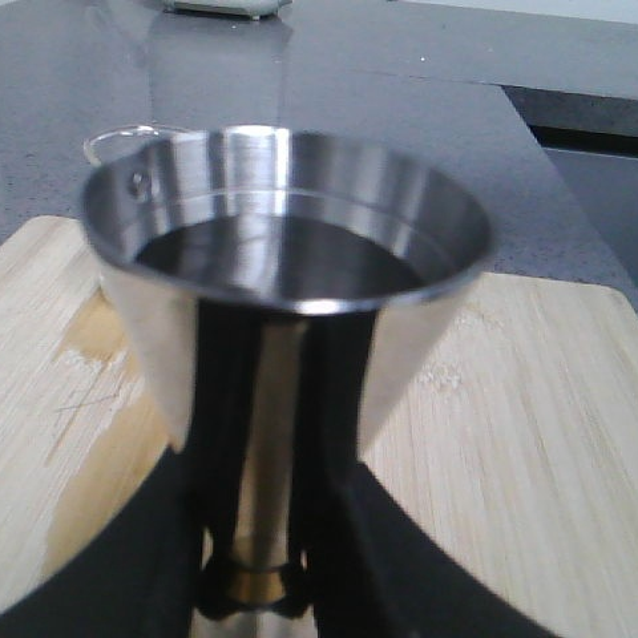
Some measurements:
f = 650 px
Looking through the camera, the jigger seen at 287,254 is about 101 mm away.
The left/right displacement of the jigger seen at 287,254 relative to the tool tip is 4 mm right.
